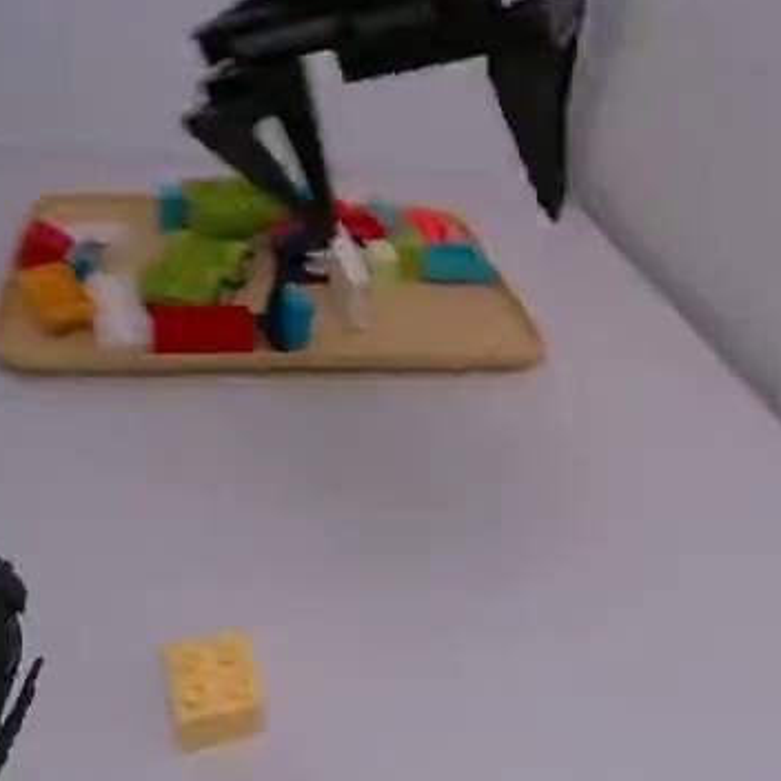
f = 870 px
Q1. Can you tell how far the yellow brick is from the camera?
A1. 341 mm

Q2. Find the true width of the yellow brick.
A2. 35 mm

